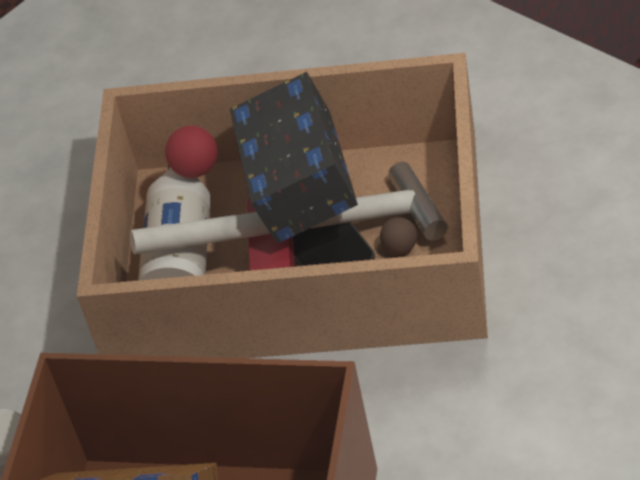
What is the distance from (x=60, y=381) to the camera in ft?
5.788

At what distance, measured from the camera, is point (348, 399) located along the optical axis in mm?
1657

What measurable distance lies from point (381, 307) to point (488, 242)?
0.594ft

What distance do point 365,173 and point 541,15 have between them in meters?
0.832

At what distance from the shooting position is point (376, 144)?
2094 mm

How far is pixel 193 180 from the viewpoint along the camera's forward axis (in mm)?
2017

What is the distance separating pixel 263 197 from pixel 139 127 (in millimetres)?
257

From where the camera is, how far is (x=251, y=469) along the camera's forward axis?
1825 mm

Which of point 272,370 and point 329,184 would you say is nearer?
point 272,370

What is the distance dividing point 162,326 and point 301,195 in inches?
7.62

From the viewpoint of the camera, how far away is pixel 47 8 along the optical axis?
92.59 inches

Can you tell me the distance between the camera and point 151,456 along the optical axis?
1.838 metres

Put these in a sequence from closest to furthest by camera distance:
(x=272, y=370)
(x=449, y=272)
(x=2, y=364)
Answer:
(x=272, y=370) → (x=449, y=272) → (x=2, y=364)

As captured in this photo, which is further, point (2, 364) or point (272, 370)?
point (2, 364)

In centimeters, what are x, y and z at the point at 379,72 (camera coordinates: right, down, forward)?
(6.4, -18.1, 201.2)

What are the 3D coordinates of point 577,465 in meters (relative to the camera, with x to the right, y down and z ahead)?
(0.246, 0.215, 1.776)

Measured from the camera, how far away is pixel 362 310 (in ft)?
6.116
